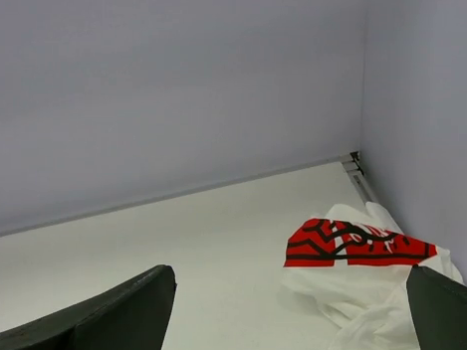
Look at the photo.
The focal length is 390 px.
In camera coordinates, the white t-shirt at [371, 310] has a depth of 21 inches.
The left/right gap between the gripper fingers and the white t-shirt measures 4 inches right.
